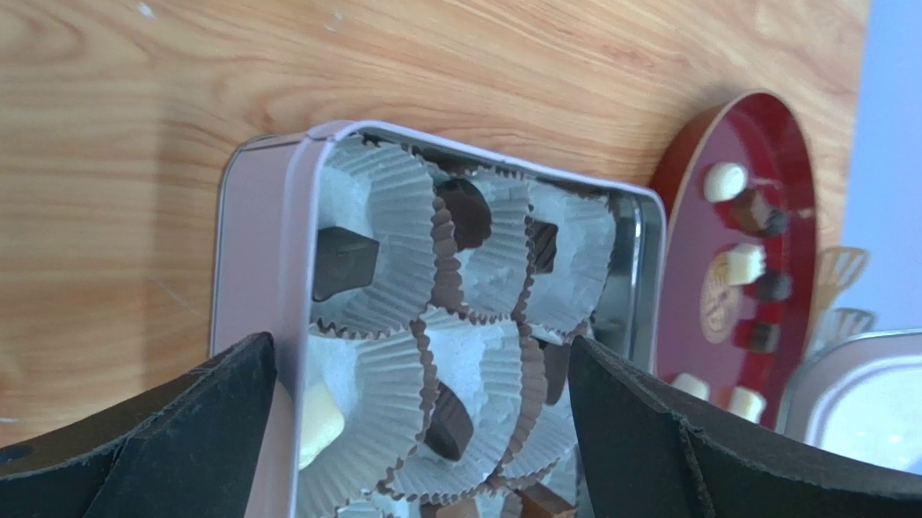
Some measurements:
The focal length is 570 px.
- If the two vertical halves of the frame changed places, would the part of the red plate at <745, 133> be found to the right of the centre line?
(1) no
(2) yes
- (1)
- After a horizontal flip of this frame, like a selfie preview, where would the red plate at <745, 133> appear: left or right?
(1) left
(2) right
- (1)
